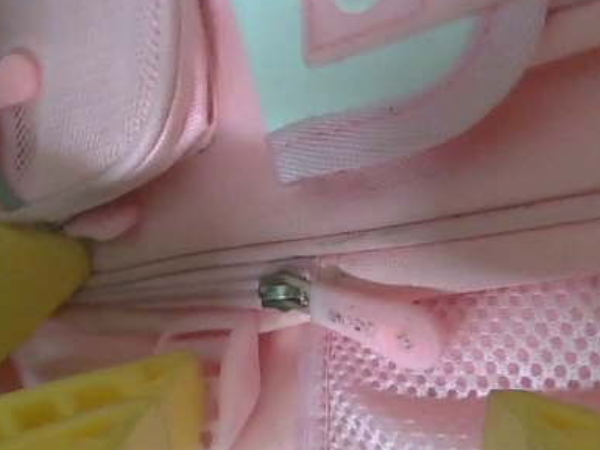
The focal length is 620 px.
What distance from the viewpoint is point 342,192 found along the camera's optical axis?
132 mm

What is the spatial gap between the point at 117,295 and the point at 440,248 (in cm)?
10.6

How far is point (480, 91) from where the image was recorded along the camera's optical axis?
3.90 inches

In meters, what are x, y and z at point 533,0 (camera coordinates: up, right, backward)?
(0.034, 0.036, -0.091)

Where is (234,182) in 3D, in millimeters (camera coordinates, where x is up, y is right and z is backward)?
(10, -16, -149)

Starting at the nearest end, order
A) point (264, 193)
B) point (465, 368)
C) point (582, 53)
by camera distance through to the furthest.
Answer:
point (582, 53)
point (465, 368)
point (264, 193)

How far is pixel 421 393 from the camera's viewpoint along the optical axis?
0.124m

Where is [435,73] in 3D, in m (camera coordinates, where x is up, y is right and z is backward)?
(0.026, 0.023, -0.103)

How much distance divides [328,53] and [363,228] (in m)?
0.037

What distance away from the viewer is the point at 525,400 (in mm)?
84

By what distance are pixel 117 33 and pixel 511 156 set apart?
0.321 feet

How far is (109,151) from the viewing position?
0.506 feet

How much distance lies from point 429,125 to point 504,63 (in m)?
0.016

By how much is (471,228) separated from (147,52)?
8.4cm

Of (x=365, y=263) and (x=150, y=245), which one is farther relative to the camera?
(x=150, y=245)

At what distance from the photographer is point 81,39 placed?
158 mm

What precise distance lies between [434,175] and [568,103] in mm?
27

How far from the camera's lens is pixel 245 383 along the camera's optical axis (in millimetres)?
150

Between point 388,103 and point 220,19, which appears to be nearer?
point 388,103

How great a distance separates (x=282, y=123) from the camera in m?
0.124

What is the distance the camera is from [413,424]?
0.123 meters

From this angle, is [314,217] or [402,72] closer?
[402,72]

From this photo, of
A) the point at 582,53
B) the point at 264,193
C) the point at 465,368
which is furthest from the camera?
the point at 264,193
